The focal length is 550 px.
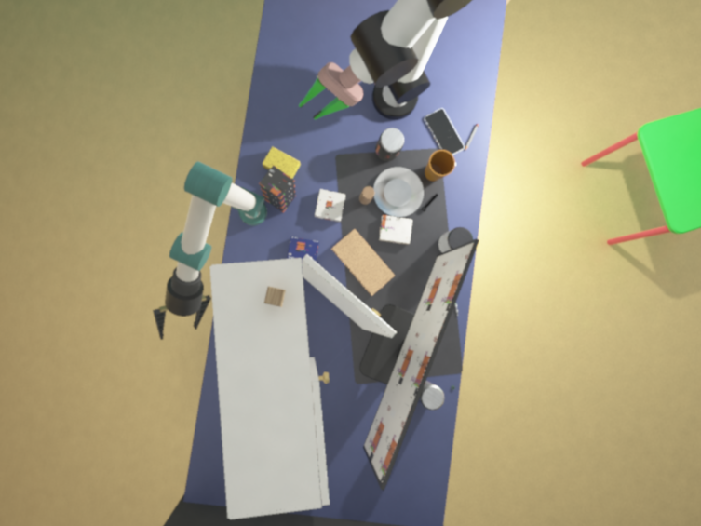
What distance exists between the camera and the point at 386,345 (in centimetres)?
159.6

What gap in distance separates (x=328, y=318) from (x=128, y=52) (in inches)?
63.37

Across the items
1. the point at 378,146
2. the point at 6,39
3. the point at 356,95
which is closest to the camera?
the point at 356,95

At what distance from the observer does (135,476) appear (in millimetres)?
2254

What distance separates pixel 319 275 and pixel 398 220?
0.599 m

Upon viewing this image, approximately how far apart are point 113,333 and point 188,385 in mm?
379

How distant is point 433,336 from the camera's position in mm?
1229

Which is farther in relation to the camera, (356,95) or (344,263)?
(344,263)

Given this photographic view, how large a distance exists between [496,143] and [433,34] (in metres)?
1.385

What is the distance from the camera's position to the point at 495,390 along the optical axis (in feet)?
7.903

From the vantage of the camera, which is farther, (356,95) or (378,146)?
(378,146)

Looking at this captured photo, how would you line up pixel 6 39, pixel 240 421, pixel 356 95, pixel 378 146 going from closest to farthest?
1. pixel 240 421
2. pixel 356 95
3. pixel 378 146
4. pixel 6 39

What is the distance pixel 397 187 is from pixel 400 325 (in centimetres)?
40.9

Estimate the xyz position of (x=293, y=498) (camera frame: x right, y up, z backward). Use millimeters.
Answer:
(-106, -442, -1030)

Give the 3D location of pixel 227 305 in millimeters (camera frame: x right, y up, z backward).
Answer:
(-234, -82, -1050)

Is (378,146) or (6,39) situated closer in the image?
(378,146)

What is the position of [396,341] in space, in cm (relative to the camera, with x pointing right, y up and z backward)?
(13.3, -22.8, -160.0)

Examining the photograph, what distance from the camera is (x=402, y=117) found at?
5.429ft

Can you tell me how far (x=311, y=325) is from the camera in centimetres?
159.4

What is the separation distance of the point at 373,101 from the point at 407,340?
28.00 inches

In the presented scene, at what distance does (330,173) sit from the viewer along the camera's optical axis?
64.44 inches

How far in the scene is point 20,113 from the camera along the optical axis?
2.341 m

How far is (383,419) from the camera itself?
1389mm
